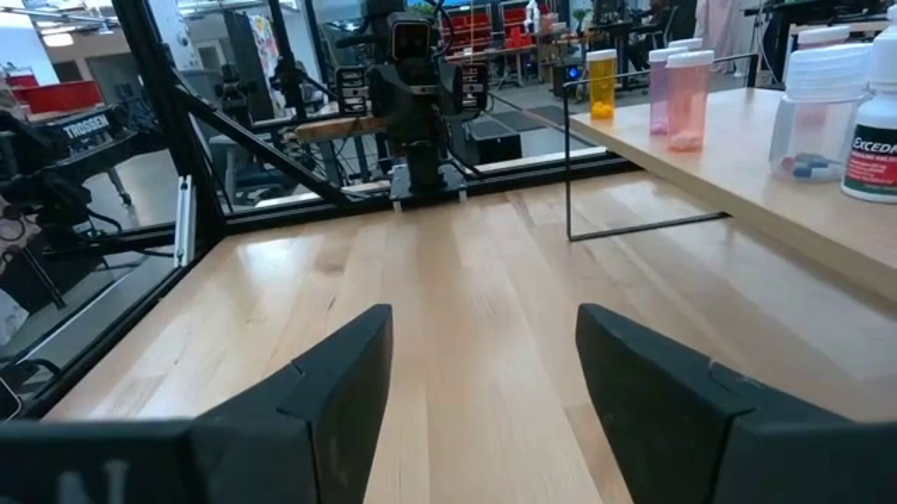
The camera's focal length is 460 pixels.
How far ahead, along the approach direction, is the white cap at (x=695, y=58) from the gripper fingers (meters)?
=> 0.214 meters
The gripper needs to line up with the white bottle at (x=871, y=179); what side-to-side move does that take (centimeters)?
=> right 17.4 centimeters
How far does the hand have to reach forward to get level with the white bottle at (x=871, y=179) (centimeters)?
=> 9.9 centimeters
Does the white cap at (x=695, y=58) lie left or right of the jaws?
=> right
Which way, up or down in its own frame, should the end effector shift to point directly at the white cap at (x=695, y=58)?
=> up
